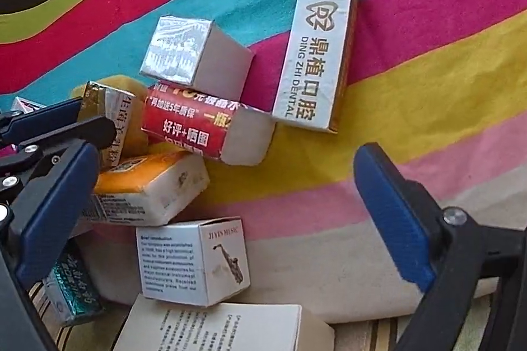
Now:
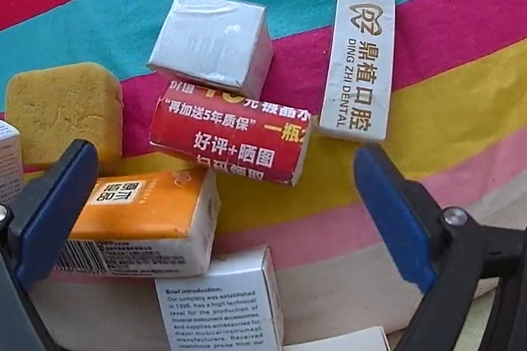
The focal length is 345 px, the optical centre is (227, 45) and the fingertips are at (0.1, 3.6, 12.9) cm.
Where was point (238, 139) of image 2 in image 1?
[187, 125]
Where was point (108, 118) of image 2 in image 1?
[133, 115]
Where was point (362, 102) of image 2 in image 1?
[309, 94]
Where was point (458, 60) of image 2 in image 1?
[429, 45]
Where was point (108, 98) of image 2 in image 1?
[134, 100]
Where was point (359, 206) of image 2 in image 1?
[321, 192]
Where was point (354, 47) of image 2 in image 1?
[305, 44]
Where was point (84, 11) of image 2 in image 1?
[130, 33]
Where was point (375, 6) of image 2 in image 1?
[330, 3]
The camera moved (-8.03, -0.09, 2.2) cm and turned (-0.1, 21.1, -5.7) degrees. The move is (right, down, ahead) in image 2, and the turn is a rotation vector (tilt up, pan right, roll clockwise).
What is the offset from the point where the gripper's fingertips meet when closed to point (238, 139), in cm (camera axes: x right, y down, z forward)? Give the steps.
Same point in image 1: (187, 125)
Lens distortion: small
With the camera's turn undone = (187, 125) rotated by (0.1, -21.1, 5.7) degrees = (37, 123)
Disparity in x = 37 - 238 = -201 px
Pixels from centre = 37 - 227 = -190 px
Depth = (focal length · move right - pixels from centre · move ahead) / disparity = (345 · (-8.03) - (-190) · 2.2) / (-201) = (-2770.35 - (-418)) / (-201) = -2352.35 / (-201) = 11.7 cm
Right of the camera = (x - centre x) · depth / focal length = (238 - 227) · 11.7 / 345 = 0.4 cm
Down from the camera = (y - centre y) · depth / focal length = (139 - 45) · 11.7 / 345 = 3.2 cm
Offset = (right, down, depth) - fingertips = (0.4, 3.2, 11.7) - (0.1, 3.6, 12.9) = (0.3, -0.4, -1.2) cm
Is that point where the fingertips would close? yes
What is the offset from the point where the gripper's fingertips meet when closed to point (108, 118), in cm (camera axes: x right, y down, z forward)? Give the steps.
Same point in image 1: (133, 115)
Lens distortion: small
With the camera's turn undone = (133, 115) rotated by (0.1, -21.1, 5.7) degrees = (-35, 110)
Disparity in x = -35 - 108 = -143 px
Pixels from centre = -35 - 227 = -262 px
Depth = (focal length · move right - pixels from centre · move ahead) / disparity = (345 · (-8.03) - (-262) · 2.2) / (-143) = (-2770.35 - (-576.4)) / (-143) = -2193.95 / (-143) = 15.3 cm
Right of the camera ≈ -5.6 cm
Down from the camera ≈ 3.5 cm
Offset = (right, down, depth) - fingertips = (-5.6, 3.5, 15.3) - (0.1, 3.6, 12.9) = (-5.7, -0.1, 2.4) cm
Is that point where the fingertips would close? no
